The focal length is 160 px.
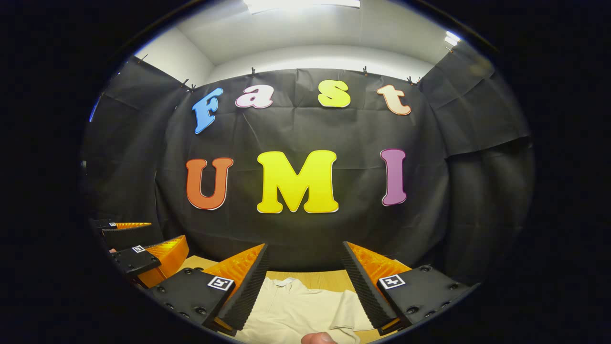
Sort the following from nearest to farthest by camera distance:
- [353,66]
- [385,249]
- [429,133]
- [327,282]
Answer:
[327,282], [385,249], [429,133], [353,66]

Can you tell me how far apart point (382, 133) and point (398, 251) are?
0.695m

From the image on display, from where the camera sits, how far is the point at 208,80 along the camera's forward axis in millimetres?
789

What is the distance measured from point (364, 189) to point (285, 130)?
487mm

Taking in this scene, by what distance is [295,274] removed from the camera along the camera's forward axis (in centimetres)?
56.6

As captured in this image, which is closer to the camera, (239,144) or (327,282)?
(327,282)

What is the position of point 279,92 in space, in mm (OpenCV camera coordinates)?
(-159, -556, 772)

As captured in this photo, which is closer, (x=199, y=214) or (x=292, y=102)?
(x=199, y=214)

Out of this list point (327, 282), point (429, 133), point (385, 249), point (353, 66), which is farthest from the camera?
point (353, 66)

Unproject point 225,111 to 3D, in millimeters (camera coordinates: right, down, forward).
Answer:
(-470, -423, 731)

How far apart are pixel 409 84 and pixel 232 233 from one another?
5.224 ft

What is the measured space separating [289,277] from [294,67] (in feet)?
4.622

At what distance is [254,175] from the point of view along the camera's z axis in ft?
2.215

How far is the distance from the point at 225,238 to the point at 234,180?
0.336m

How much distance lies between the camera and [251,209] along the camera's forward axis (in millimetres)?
648

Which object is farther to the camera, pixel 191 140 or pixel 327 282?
pixel 191 140

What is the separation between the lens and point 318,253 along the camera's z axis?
0.602 metres

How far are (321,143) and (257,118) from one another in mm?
374

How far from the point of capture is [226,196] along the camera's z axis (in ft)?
2.173

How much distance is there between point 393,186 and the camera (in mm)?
634

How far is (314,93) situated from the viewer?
765mm

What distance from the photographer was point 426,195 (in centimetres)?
61.8

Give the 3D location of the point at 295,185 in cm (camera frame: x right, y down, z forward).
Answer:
(-4.5, 4.7, 65.0)
